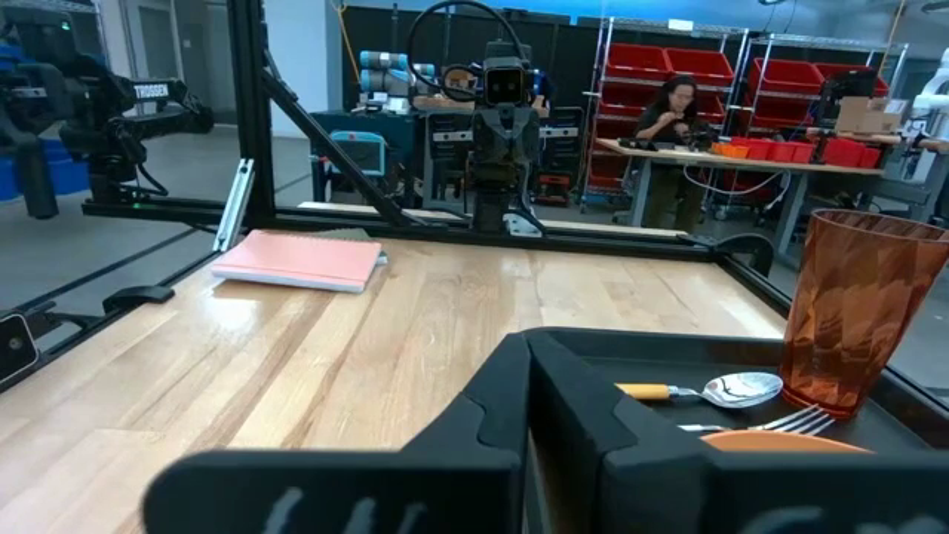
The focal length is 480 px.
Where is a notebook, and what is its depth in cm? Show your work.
Position in the image: (297, 260)
Edge pixels: (224, 253), (375, 268)
Size in the image = sqrt((375 - 224)^2 + (268 - 253)^2) = 152 px
True size: about 18.6 cm
Depth = focal length * true size / size in the image = 480 * 18.6 / 152 = 58.7 cm
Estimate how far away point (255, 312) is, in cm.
48.9
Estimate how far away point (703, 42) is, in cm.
376.4
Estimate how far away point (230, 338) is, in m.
0.437
